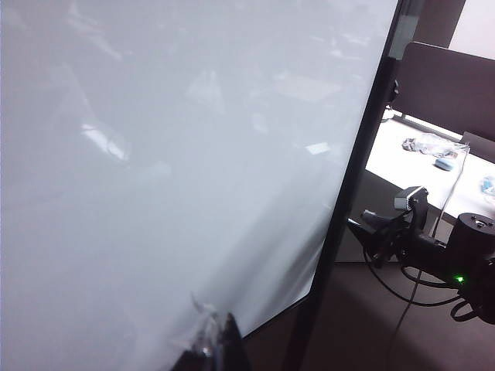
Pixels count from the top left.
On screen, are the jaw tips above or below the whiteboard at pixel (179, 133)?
below
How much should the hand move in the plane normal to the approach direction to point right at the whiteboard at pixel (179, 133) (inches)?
left 2.6, down 1.6
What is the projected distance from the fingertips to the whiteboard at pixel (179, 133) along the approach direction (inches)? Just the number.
10.1
